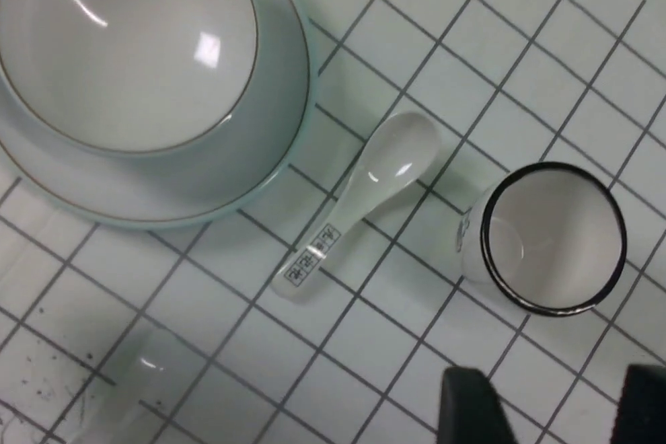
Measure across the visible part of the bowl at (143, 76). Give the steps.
True size ≈ 15.6 cm
Edges: (4, 79), (311, 79)
Apparent size = 311 − 4 = 307 px
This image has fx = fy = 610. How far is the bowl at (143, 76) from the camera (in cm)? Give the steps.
Distance from the camera = focal length × true size ÷ apparent size = 610 × 15.6 ÷ 307 = 31.0 cm
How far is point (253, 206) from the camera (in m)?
0.357
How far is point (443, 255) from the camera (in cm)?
37.4
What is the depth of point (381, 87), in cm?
37.5
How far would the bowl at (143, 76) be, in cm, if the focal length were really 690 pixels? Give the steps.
Distance from the camera = focal length × true size ÷ apparent size = 690 × 15.6 ÷ 307 = 35.1 cm
